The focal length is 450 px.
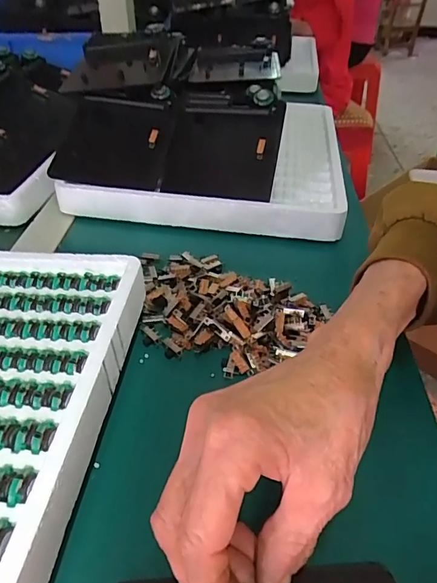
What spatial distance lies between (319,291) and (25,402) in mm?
306

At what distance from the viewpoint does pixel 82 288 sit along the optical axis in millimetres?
320

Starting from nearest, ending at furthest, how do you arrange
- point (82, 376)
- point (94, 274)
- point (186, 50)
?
1. point (82, 376)
2. point (94, 274)
3. point (186, 50)

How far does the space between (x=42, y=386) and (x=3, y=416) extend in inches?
0.97

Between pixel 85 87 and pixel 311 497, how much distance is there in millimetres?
487

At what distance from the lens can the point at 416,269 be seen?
25.2 cm

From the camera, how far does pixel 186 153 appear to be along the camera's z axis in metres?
0.48

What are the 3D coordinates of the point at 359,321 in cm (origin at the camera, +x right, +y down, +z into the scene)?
(7.0, 1.5, 22.2)

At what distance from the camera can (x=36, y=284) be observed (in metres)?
0.33

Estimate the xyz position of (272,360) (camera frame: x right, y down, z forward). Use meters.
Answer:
(0.036, 0.046, 0.303)

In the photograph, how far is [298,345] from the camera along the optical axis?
313mm

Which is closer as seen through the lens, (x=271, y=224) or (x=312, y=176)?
(x=271, y=224)

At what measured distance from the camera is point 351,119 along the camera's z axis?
146.8 centimetres

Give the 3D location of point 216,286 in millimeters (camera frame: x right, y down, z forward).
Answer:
(-2, -4, 359)

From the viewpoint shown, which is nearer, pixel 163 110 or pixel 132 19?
pixel 163 110

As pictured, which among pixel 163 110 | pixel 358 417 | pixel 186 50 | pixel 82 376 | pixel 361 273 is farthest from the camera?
pixel 186 50

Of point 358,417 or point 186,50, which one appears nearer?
point 358,417

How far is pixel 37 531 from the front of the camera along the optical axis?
185 mm

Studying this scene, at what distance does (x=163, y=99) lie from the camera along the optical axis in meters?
0.48

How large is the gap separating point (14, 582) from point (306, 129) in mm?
584

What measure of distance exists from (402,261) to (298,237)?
181mm

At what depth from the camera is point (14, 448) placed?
0.22 m

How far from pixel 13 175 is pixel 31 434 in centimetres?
32.8
